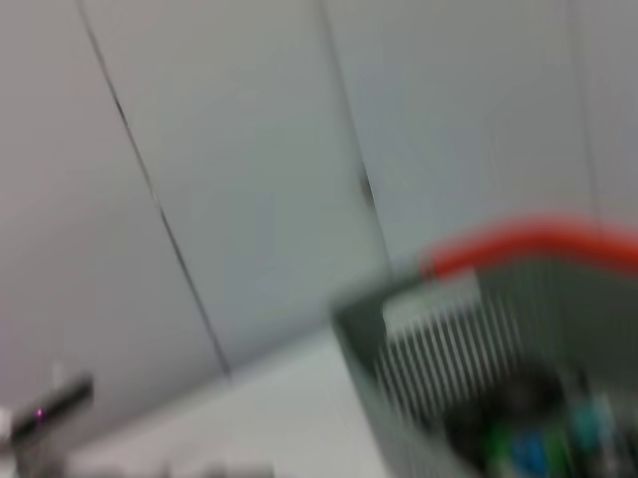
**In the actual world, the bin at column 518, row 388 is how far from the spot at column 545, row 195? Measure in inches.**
7.8

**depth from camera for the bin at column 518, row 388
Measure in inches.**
24.3

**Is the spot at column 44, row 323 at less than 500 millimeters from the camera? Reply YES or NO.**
NO

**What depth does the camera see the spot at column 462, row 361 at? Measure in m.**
0.644

